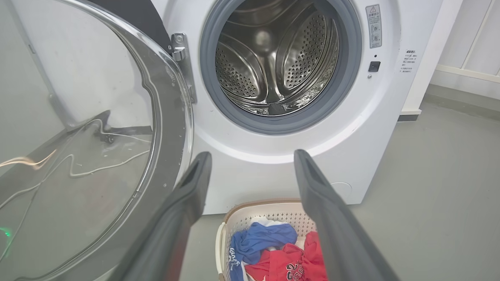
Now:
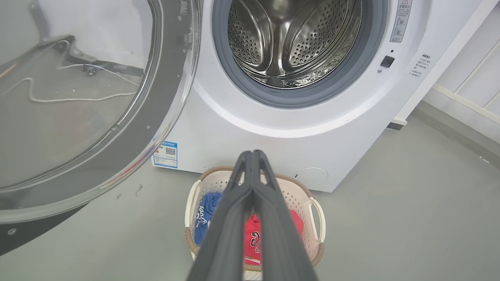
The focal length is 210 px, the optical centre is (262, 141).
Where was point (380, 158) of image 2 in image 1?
[403, 155]
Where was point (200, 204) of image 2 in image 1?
[229, 246]
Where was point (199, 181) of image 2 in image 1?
[223, 224]
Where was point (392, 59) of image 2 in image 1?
[378, 62]
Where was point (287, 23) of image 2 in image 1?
[274, 53]
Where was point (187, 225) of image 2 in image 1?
[220, 271]
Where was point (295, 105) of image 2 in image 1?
[297, 128]
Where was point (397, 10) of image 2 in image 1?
[368, 19]
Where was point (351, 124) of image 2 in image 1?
[358, 132]
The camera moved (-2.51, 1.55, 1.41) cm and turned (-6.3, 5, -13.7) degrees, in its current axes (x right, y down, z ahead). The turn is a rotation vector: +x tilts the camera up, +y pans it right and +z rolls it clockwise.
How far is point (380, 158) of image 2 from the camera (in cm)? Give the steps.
Match in image 1: (403, 155)
Lens distortion: small
Corrected for the turn = (403, 155) rotated by (6.3, -5, 13.7) degrees = (373, 161)
Parallax in x = 373 - 380 = -7 px, too small to triangulate
Depth ≈ 101.7 cm
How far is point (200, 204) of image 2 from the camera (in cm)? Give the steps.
Match in image 1: (229, 246)
Lens distortion: small
Corrected for the turn = (229, 246) rotated by (6.3, -5, 13.7) degrees = (191, 208)
Parallax in x = 191 - 200 = -9 px, too small to triangulate
Depth ≈ 52.4 cm
